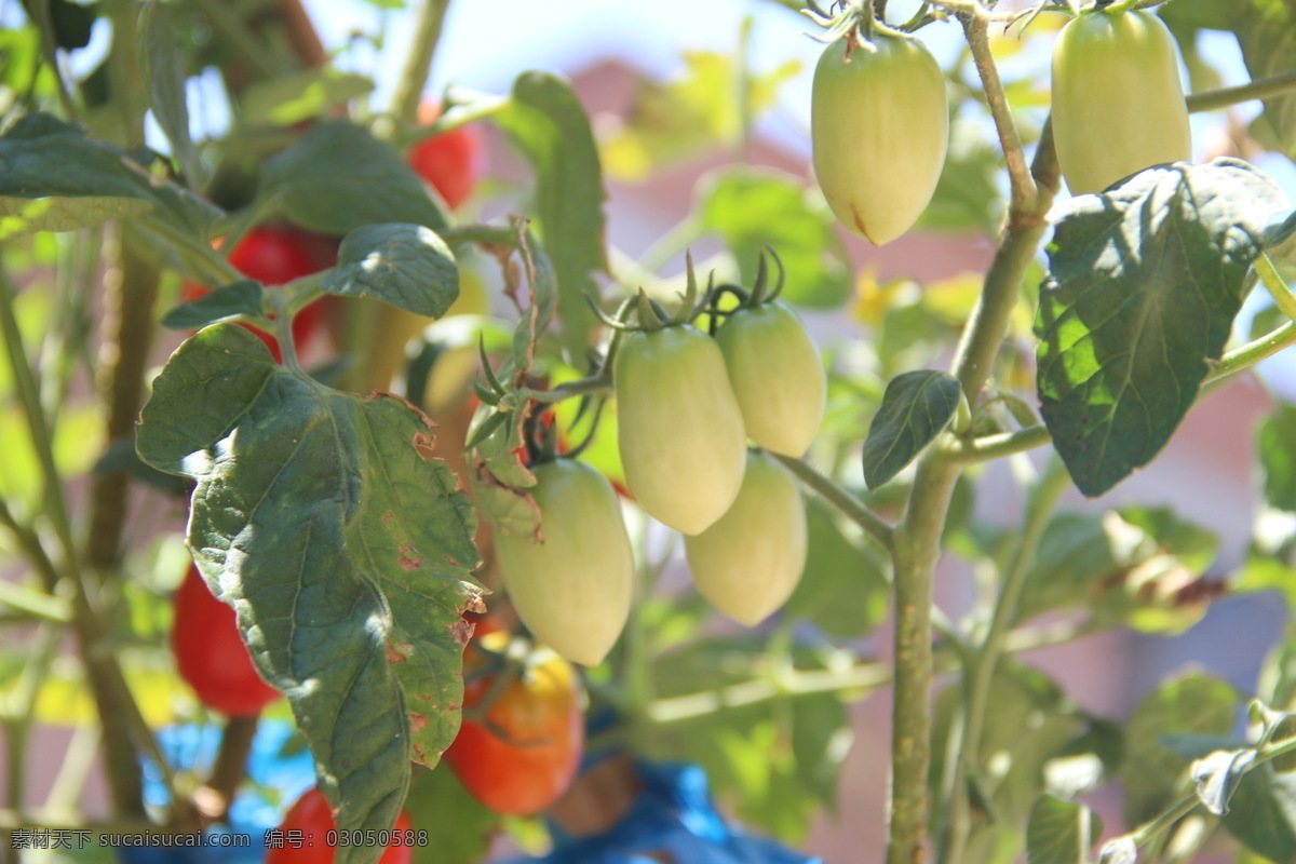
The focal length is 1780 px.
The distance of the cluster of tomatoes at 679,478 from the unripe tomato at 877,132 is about 7.6 centimetres.
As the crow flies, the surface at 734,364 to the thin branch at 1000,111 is 7.4 centimetres.
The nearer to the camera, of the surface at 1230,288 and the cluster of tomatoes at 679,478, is the surface at 1230,288.
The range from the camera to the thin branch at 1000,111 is 32.3 centimetres.
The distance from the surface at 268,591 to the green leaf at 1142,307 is 15.8 centimetres.
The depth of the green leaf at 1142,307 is 30.4 centimetres.
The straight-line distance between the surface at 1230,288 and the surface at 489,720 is 26.6 centimetres.
